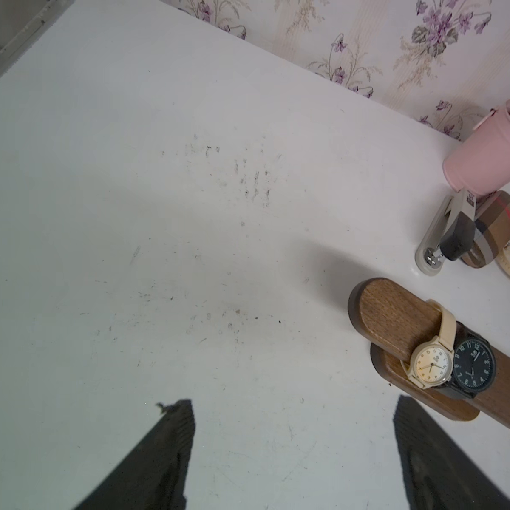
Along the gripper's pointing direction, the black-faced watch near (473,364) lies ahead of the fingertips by 11 centimetres.
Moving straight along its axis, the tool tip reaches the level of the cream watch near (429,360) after 10 centimetres.
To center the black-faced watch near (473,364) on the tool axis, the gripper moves 14 centimetres to the right and 9 centimetres down.
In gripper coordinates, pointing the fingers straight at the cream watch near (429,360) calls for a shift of 10 centimetres to the right and 9 centimetres down.
